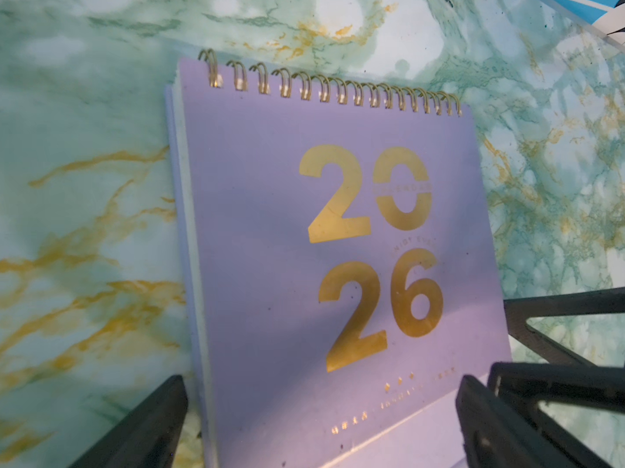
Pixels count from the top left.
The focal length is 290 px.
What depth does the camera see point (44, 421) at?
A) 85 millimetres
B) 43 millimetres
A)
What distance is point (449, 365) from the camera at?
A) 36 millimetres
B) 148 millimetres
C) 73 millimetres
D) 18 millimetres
B)
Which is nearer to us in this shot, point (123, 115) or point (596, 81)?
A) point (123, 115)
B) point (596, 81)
A)
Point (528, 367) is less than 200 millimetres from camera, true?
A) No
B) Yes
B)
